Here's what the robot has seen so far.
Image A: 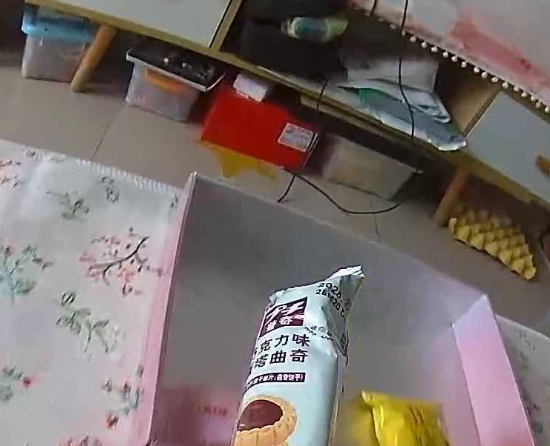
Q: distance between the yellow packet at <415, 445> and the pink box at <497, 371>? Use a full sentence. The direct distance between the yellow packet at <415, 445> and the pink box at <497, 371> works out to 11.4 cm.
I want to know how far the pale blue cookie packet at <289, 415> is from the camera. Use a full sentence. From the lens, the pale blue cookie packet at <289, 415> is about 13.5 cm away.
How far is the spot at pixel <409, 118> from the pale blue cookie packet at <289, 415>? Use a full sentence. In the real scene, the spot at pixel <409, 118> and the pale blue cookie packet at <289, 415> are separated by 100.2 cm, point to point.
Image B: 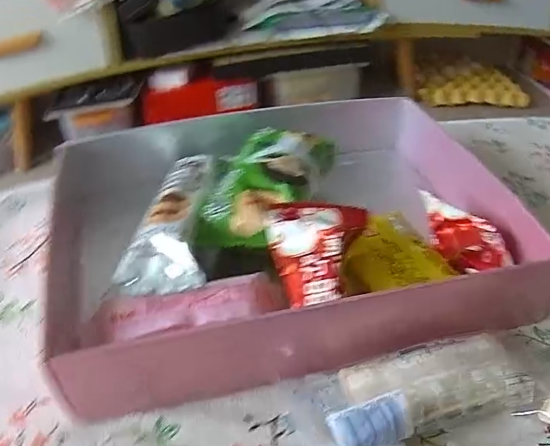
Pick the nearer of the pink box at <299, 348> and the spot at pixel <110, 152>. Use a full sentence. Of the pink box at <299, 348> and the spot at pixel <110, 152>, nearest the camera position is the pink box at <299, 348>.
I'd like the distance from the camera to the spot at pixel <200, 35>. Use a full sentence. The camera is separated from the spot at pixel <200, 35> by 100.9 cm.
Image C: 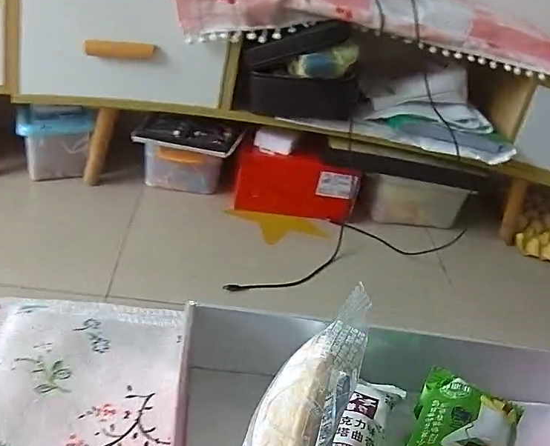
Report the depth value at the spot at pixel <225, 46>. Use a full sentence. The photo places the spot at pixel <225, 46> at a depth of 87.7 cm.
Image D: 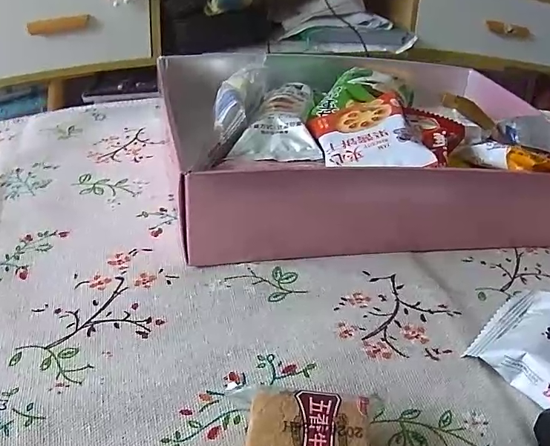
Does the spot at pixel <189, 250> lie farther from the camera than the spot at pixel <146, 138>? no
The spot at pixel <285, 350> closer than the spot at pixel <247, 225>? yes
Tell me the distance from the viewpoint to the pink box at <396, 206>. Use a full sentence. The range from the camera to the pink box at <396, 206> is 24.2 cm.
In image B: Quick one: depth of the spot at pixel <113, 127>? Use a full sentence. The distance from the camera to the spot at pixel <113, 127> is 109.4 cm.
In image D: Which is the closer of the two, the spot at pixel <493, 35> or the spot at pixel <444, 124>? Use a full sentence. Weighing the spot at pixel <493, 35> against the spot at pixel <444, 124> for camera distance, the nearer is the spot at pixel <444, 124>.
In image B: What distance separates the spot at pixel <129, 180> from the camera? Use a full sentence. From the lens, the spot at pixel <129, 180> is about 37.2 cm away.
